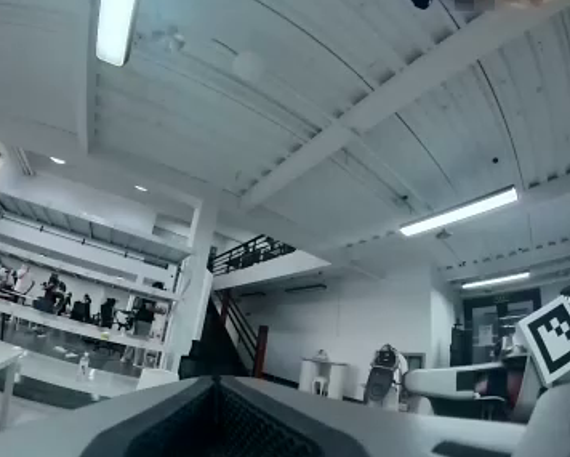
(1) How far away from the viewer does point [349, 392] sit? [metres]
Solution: It's about 4.154 metres away.
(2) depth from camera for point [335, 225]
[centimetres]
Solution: It's roughly 354.0 centimetres from the lens.
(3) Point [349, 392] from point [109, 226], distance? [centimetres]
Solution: About 487.6 centimetres.
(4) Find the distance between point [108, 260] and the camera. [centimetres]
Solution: 603.7 centimetres or so.
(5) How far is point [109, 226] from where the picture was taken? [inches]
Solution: Point [109, 226] sits about 61.8 inches away.
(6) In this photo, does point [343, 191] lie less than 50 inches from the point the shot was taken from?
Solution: no
